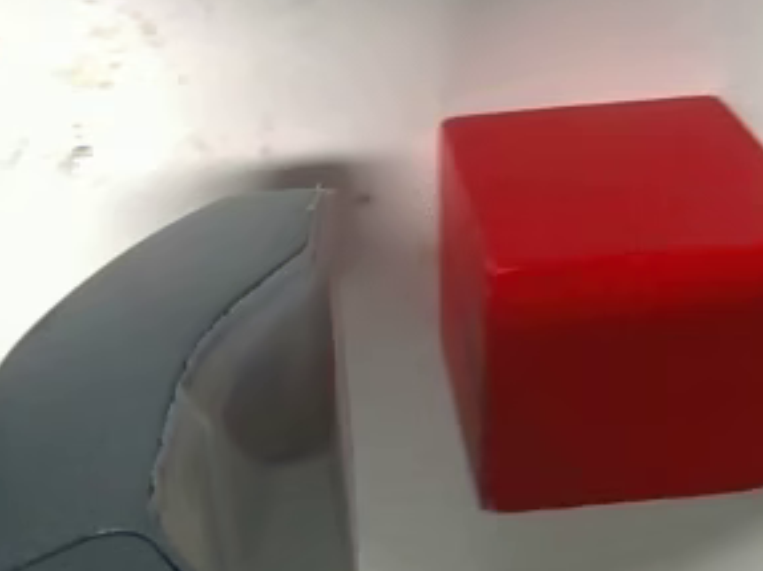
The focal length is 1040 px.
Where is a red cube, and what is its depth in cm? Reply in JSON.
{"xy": [636, 264], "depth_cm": 11.4}
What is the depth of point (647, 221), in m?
0.119
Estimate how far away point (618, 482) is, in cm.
13.1
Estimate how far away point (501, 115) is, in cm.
14.5
